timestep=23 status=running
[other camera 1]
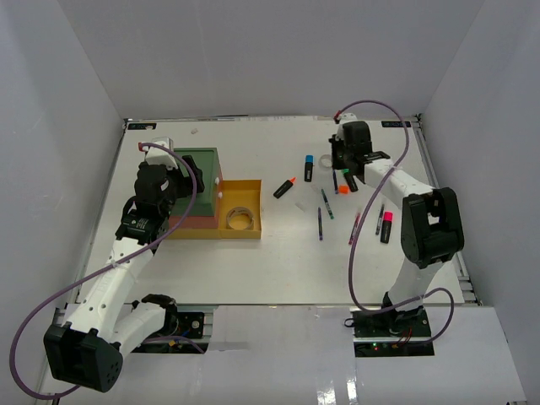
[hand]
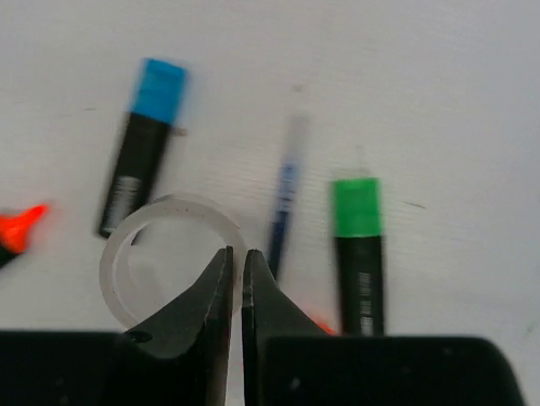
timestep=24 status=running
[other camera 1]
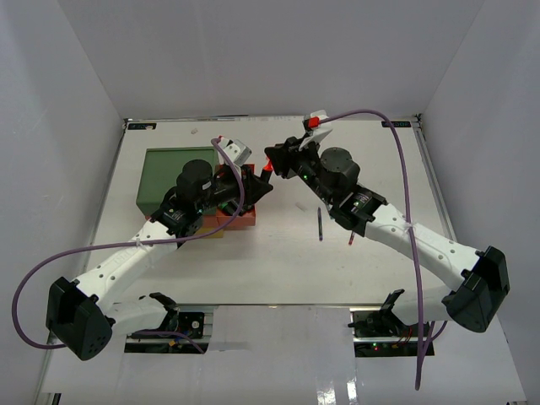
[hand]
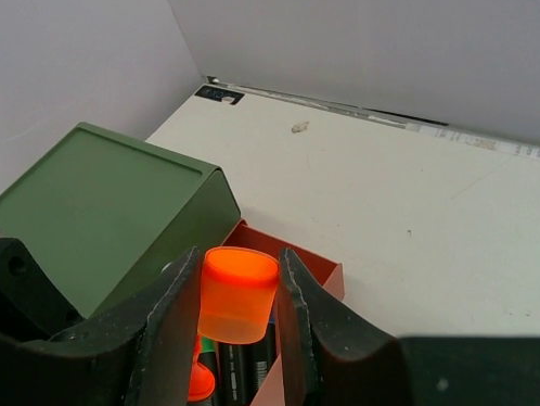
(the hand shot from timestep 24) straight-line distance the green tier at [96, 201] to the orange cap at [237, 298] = 11 inches.
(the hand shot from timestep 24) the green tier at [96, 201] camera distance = 15 inches.
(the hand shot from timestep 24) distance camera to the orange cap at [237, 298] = 5 inches.
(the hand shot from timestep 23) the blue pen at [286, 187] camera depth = 10 inches.
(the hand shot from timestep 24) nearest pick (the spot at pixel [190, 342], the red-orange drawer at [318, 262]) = The spot at pixel [190, 342].
